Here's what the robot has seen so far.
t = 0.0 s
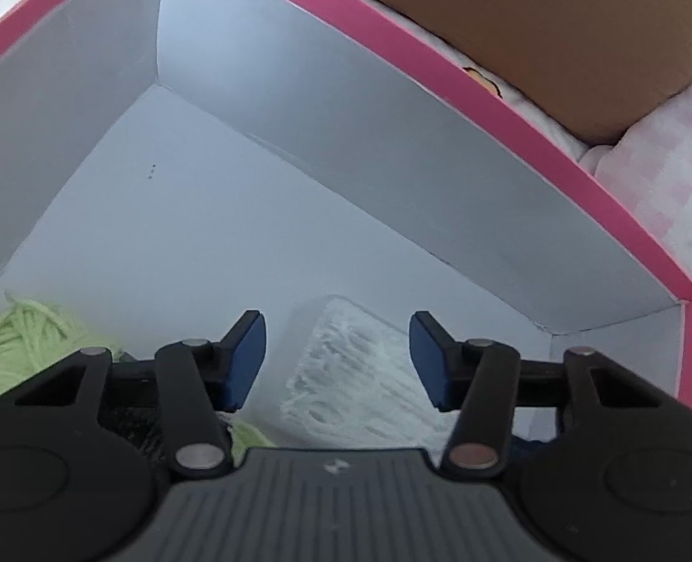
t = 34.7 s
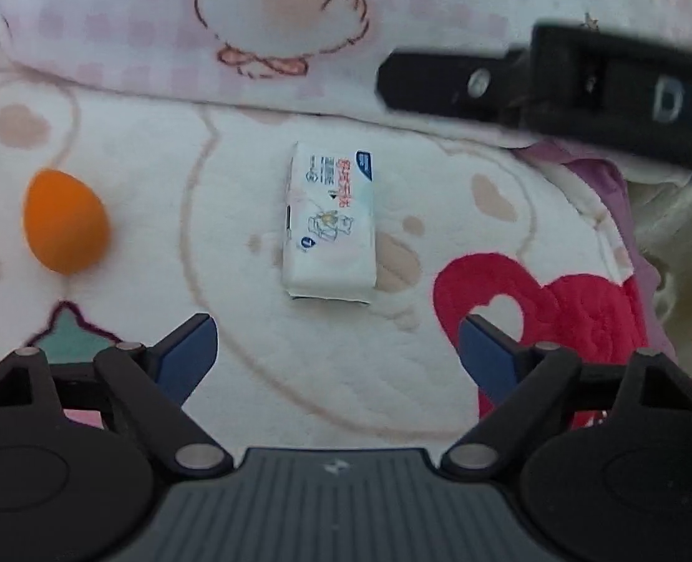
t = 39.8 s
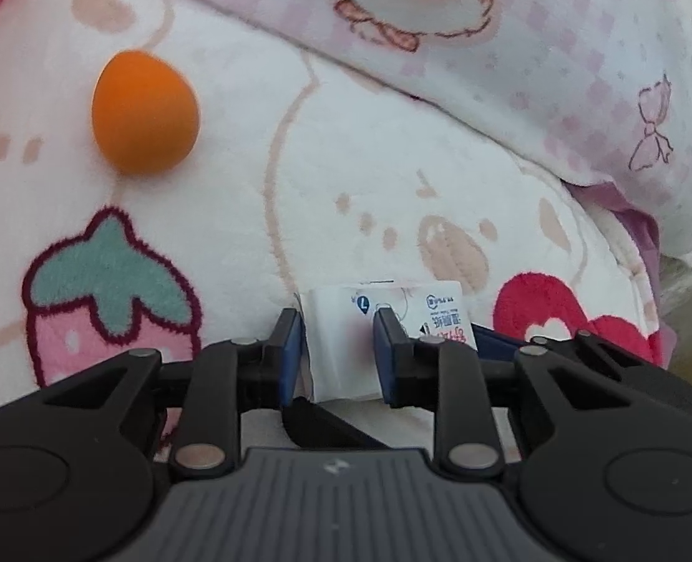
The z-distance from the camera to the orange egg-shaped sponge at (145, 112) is 5 in.
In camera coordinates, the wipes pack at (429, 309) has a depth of 7 in.
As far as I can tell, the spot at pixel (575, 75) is 10 in from the camera.
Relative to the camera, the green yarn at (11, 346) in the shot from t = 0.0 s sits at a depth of 4 in.
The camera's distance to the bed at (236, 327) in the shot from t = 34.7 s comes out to 8 in.
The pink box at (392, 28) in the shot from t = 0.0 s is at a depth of 5 in.
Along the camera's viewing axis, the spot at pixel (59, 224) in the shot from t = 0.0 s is 7 in out.
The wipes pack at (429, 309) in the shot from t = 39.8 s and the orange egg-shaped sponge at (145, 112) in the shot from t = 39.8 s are 5 in apart.
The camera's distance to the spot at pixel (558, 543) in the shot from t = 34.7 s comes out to 2 in.
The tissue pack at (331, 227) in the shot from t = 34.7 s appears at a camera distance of 9 in.
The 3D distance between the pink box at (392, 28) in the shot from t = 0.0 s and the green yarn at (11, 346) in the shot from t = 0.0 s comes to 6 in.
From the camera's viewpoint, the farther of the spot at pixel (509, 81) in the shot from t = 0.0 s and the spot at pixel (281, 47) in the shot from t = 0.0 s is the spot at pixel (509, 81) in the shot from t = 0.0 s.
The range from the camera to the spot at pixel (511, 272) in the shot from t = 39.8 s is 10 in.
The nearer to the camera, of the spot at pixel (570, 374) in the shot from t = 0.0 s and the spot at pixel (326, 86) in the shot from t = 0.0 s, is the spot at pixel (570, 374) in the shot from t = 0.0 s.
